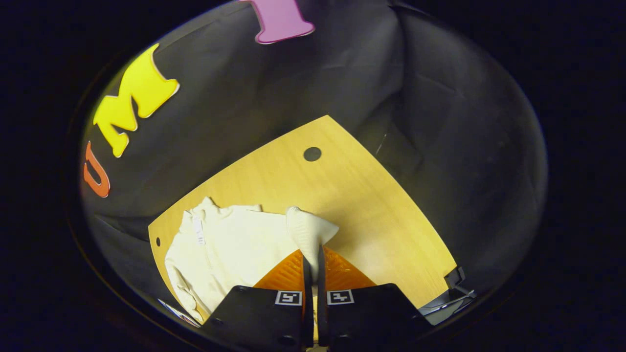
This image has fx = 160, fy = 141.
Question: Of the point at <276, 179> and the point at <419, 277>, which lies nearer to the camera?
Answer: the point at <419, 277>

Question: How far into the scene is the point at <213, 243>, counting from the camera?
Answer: 14.8 inches

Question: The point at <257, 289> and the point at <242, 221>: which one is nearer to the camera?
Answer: the point at <257, 289>

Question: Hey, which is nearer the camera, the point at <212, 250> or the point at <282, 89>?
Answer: the point at <212, 250>

